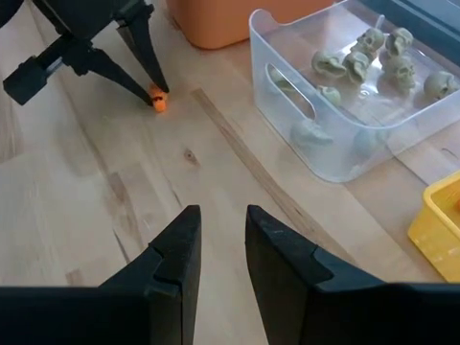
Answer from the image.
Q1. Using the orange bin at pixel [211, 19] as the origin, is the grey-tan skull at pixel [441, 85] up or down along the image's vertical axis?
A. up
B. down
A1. B. down

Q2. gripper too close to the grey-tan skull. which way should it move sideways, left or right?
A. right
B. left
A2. B. left

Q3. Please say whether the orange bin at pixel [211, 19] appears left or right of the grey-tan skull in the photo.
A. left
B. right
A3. A. left

